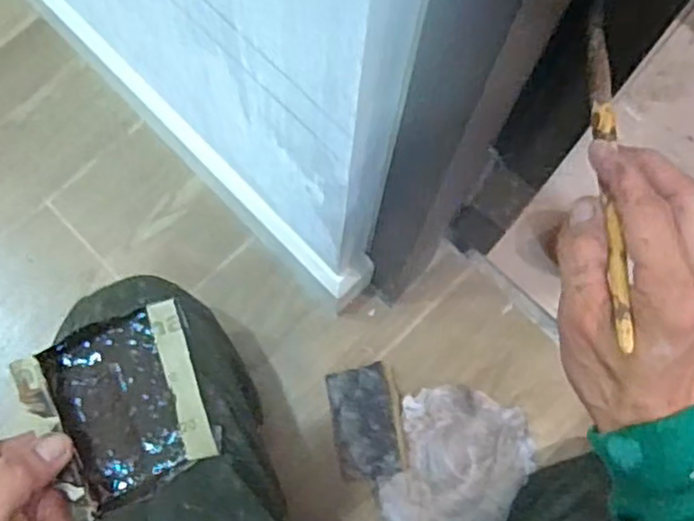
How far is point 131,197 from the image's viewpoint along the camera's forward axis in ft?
2.683

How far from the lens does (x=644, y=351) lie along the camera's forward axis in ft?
1.048

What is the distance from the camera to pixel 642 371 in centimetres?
32.4

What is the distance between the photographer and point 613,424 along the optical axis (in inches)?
13.54

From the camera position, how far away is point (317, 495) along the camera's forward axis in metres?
0.736

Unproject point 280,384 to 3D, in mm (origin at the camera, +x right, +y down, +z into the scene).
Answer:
(-76, 141, 773)

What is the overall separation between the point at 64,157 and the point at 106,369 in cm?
54.1

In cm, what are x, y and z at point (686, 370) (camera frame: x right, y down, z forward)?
(15.4, 5.2, 32.9)

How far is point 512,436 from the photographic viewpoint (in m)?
0.743

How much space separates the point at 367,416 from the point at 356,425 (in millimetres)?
16

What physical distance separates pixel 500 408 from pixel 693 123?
42.0 centimetres

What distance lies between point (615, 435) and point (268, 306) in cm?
50.8

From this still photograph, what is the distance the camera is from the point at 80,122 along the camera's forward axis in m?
0.843

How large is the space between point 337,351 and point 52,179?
391 mm

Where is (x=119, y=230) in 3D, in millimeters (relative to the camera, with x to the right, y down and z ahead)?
(-265, -32, 807)

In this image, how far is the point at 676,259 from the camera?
1.035 feet

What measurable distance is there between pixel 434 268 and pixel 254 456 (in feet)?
1.094

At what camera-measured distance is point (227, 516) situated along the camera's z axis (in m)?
0.512
